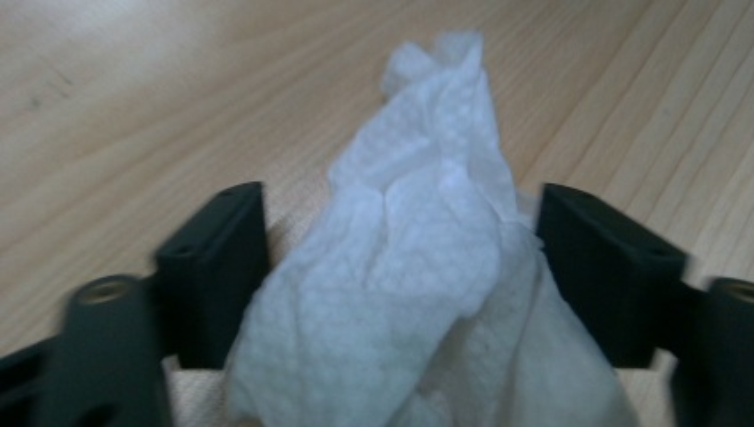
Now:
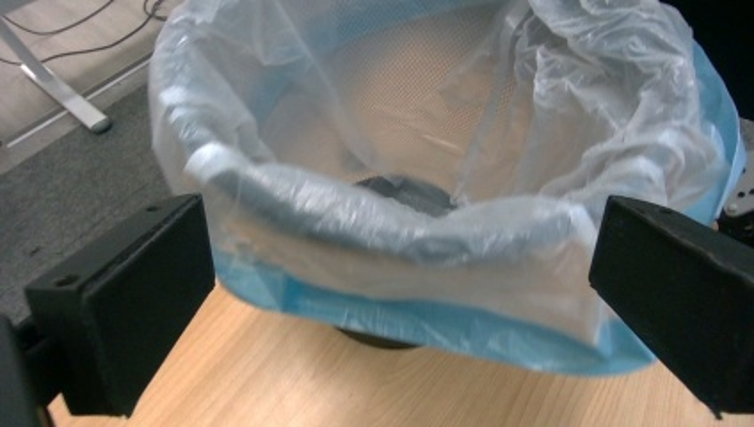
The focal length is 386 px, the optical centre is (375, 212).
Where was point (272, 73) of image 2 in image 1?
out of view
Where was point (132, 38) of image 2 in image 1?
out of view
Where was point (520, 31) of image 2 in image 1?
out of view
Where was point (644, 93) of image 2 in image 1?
out of view
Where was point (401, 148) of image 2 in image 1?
out of view
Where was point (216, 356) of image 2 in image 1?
out of view
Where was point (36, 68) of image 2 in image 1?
out of view
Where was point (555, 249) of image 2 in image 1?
moved
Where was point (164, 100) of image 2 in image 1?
out of view
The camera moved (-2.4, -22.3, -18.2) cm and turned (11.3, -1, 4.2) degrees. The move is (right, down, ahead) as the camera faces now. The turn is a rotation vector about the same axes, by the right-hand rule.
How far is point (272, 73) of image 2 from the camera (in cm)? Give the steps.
Same point in image 1: out of view, so can't triangulate
Estimated depth: about 24.9 cm
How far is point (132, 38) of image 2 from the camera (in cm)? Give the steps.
Same point in image 1: out of view, so can't triangulate
Estimated depth: about 162.5 cm
